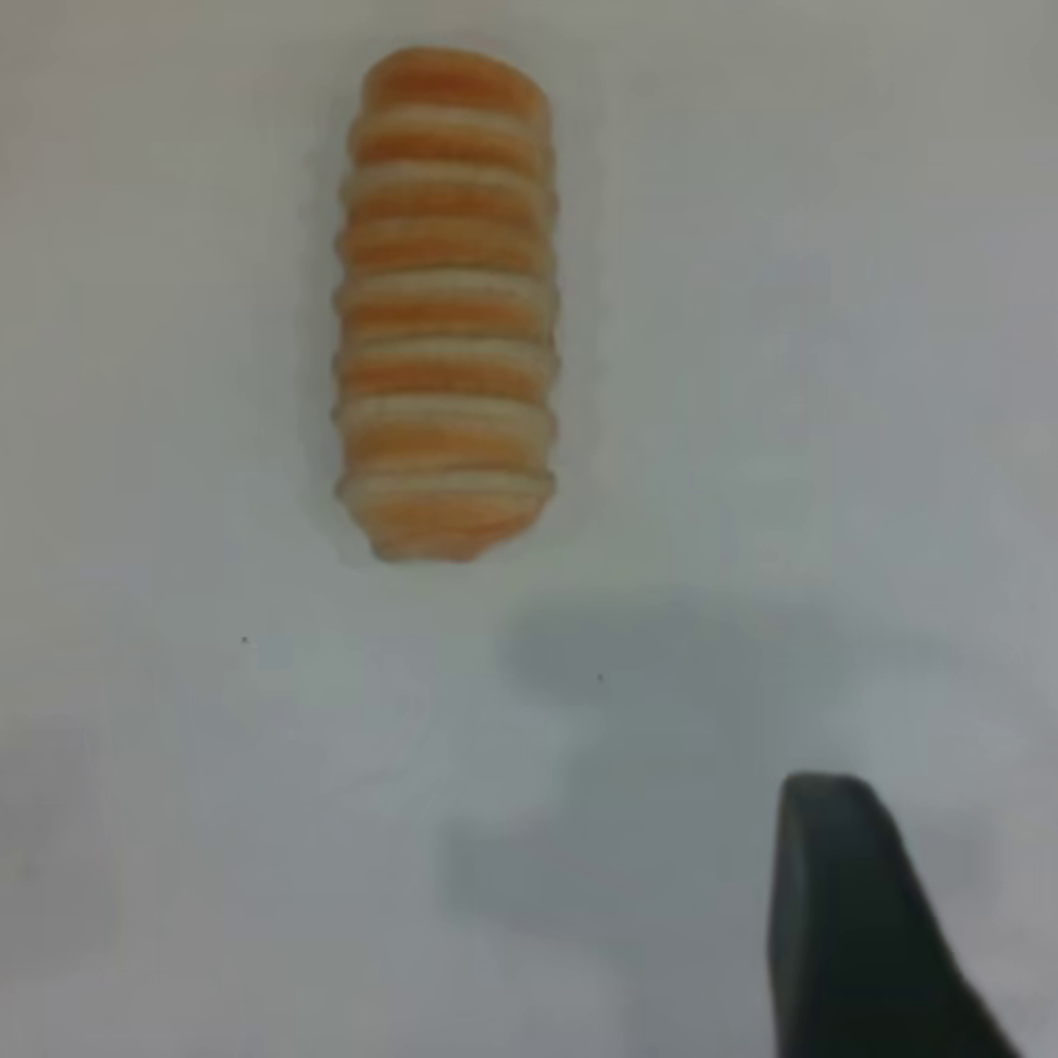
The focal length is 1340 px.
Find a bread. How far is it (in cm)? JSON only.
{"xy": [450, 309], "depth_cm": 36.7}
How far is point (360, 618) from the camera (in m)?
0.397
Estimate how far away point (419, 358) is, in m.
0.366
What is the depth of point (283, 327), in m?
0.406
